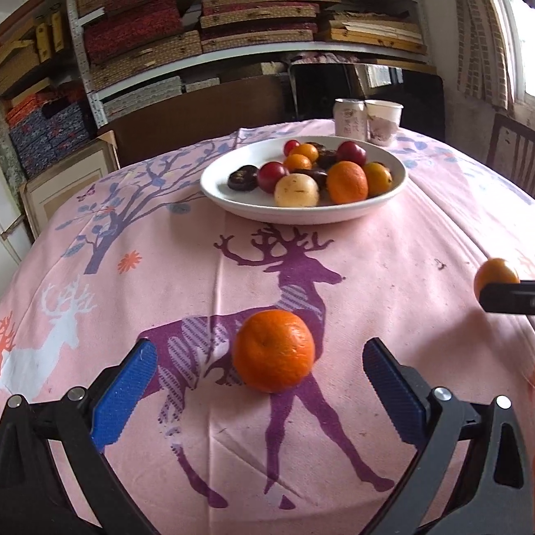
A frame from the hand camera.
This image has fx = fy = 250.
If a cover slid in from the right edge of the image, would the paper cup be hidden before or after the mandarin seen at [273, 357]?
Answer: before
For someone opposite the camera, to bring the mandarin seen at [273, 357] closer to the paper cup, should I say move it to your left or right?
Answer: left
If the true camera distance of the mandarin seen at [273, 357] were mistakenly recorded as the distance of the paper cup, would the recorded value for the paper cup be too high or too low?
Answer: too low
